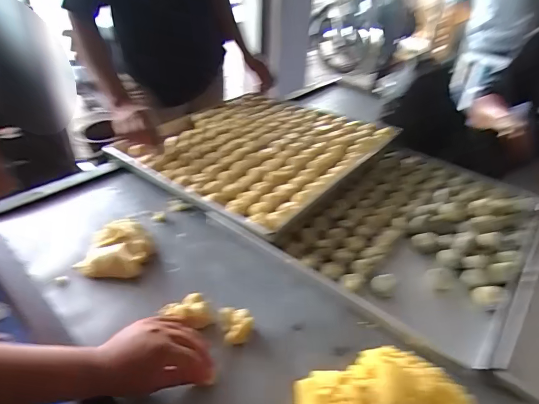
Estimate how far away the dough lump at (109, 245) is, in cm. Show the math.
Edges: (74, 267), (154, 244)
True size ~ 14.6 cm
Size in the image = sqrt((154 - 74)**2 + (267 - 244)**2) = 83 px
Focal length ~ 380 px
Depth = focal length * true size / size in the image = 380 * 14.6 / 83 = 66.8 cm
